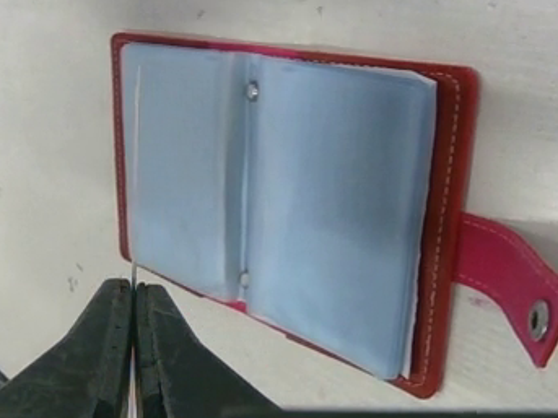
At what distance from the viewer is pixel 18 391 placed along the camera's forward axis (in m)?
0.081

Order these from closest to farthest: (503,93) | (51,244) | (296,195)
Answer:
(503,93)
(296,195)
(51,244)

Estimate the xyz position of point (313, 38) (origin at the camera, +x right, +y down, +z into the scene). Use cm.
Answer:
(1.0, -5.5, 23.5)

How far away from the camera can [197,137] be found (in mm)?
269

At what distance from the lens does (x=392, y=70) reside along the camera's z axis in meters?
0.213

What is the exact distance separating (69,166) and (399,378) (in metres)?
0.197

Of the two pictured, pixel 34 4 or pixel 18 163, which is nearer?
pixel 34 4

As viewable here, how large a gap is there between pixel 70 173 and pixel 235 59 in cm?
13.5

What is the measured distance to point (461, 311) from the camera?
0.734 ft

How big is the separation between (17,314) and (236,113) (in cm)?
25.0

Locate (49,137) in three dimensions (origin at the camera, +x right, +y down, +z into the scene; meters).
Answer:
(-0.119, -0.037, 0.354)

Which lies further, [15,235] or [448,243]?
[15,235]

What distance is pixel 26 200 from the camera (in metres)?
0.385

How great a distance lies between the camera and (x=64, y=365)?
9.1 cm

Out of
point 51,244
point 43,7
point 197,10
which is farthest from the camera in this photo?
point 51,244

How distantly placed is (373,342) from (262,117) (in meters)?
0.083

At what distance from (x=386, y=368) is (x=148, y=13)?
0.163m

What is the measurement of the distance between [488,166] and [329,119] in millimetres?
50

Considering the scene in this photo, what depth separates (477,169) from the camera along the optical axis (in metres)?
0.211

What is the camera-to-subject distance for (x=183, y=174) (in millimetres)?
279

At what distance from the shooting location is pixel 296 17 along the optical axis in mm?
237

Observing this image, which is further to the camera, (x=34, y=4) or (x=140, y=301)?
(x=34, y=4)

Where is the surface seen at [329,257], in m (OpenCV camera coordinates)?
(0.015, 0.016, 0.241)
